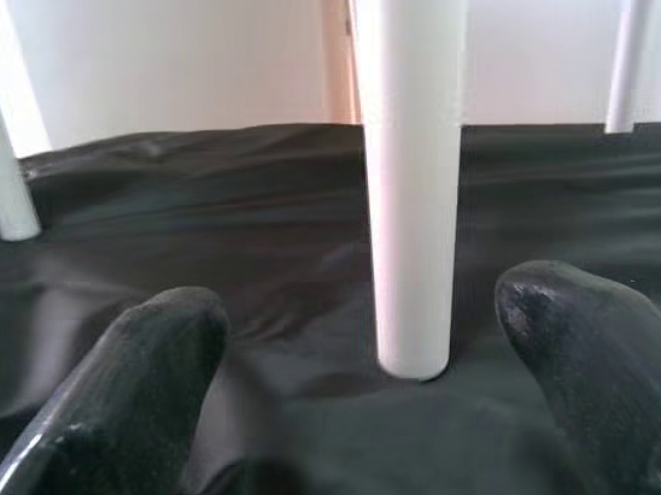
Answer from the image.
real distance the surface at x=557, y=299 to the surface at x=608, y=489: 28 mm
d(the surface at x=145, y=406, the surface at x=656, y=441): 66 mm
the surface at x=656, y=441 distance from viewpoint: 61 mm
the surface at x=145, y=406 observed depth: 65 mm
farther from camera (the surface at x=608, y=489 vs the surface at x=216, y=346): the surface at x=216, y=346
